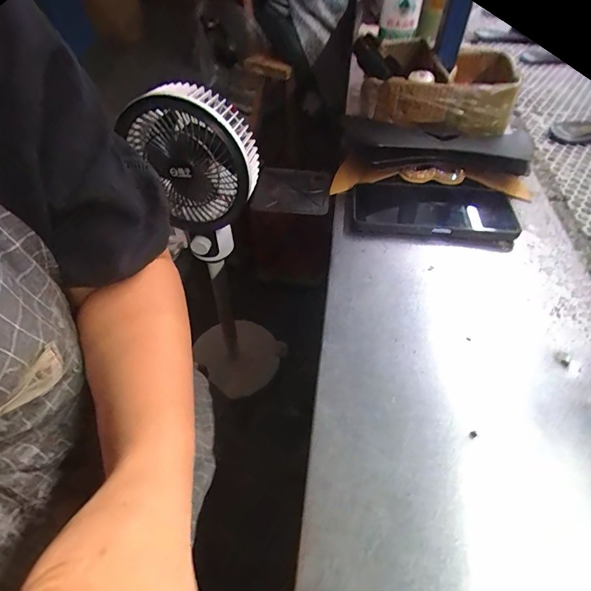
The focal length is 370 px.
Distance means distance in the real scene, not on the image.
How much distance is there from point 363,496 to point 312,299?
997 millimetres

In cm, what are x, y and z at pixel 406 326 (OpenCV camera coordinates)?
(8.9, 2.5, 30.1)

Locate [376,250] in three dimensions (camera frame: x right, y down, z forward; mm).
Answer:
(79, -44, 365)

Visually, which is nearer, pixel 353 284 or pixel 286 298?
pixel 353 284

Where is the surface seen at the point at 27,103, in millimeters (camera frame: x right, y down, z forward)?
(-129, -92, 180)

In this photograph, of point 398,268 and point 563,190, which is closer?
point 398,268

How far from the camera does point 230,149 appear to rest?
0.567 m

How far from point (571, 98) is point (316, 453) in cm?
81.6

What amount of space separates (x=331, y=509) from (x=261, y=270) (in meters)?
1.081

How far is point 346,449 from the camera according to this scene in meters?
0.239

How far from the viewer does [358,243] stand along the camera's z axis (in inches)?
14.63

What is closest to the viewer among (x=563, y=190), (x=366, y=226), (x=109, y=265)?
(x=109, y=265)

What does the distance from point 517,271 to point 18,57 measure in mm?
384

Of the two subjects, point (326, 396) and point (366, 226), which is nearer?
point (326, 396)

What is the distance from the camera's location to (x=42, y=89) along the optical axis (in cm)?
18.1

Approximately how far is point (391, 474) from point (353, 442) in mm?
29

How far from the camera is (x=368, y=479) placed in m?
0.227

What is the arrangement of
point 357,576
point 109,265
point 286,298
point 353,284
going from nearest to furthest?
1. point 357,576
2. point 109,265
3. point 353,284
4. point 286,298

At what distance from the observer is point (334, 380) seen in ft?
0.887

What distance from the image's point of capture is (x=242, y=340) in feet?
4.000

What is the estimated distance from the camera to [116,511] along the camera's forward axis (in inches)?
5.71

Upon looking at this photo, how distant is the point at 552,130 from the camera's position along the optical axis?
555 millimetres

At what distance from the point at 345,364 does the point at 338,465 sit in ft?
0.238
